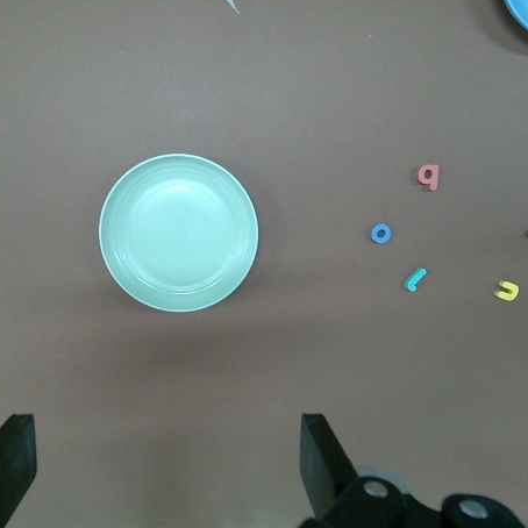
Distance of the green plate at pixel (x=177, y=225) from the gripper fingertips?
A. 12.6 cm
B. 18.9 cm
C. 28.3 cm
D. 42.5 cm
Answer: D
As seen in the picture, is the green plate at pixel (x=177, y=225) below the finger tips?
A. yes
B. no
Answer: B
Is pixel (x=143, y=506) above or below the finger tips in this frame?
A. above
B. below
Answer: B
